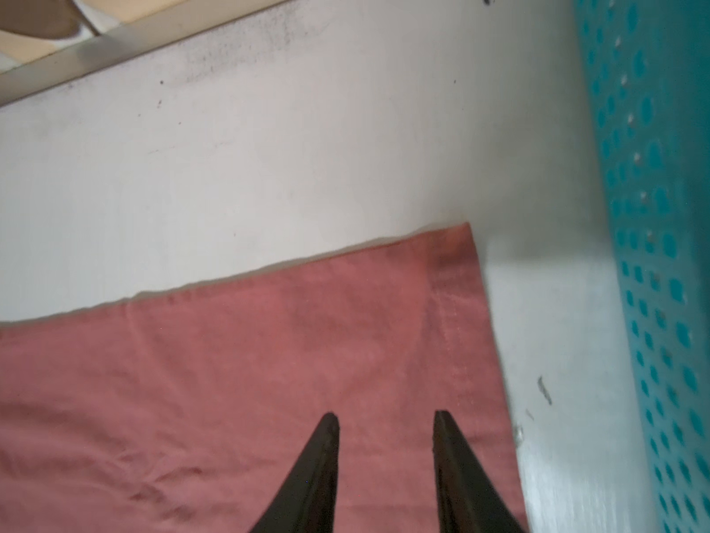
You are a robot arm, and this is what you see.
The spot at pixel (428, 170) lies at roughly 13.9 cm from the camera.
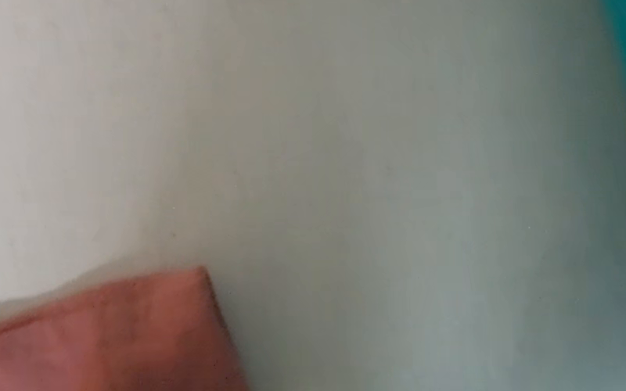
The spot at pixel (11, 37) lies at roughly 8.2 cm from the camera.
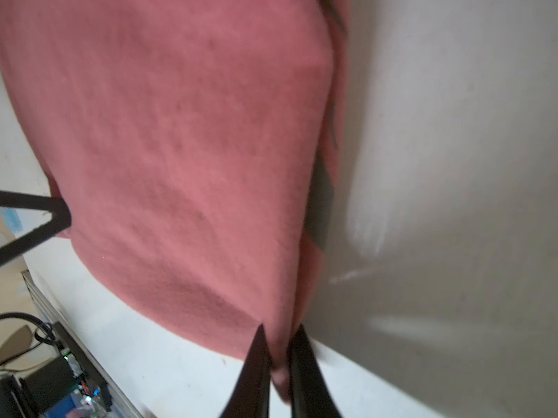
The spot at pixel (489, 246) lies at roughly 5.5 cm from the camera.
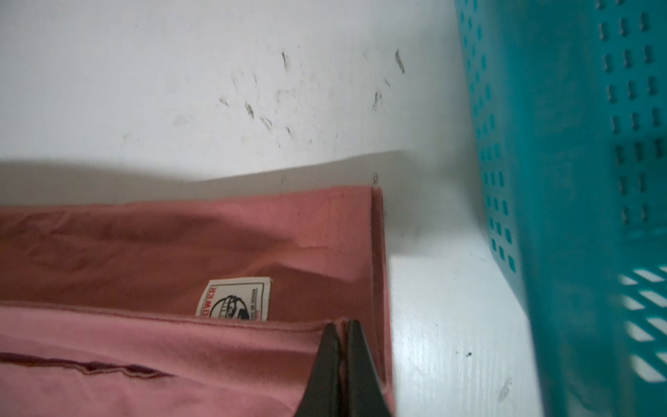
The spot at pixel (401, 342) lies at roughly 14.5 cm from the camera.
